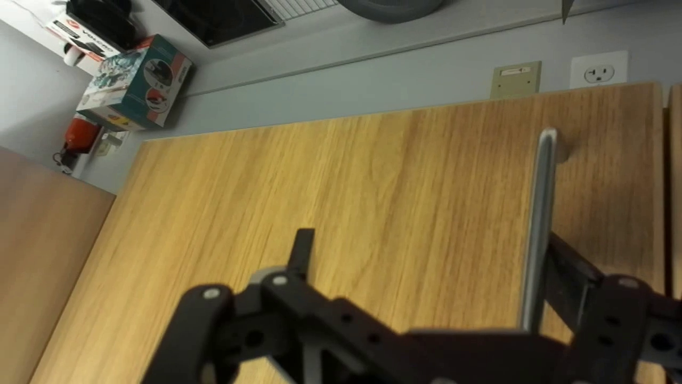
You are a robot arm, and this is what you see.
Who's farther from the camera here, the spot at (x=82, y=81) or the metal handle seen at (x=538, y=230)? The spot at (x=82, y=81).
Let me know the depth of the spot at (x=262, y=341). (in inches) Approximately 4.6 inches.
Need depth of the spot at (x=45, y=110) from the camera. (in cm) Approximately 145.4 centimetres.
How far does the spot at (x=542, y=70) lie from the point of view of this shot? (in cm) Approximately 60.1 centimetres.
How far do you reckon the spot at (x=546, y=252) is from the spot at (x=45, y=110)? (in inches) Approximately 70.6 inches.
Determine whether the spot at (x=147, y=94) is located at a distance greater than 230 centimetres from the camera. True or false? False.
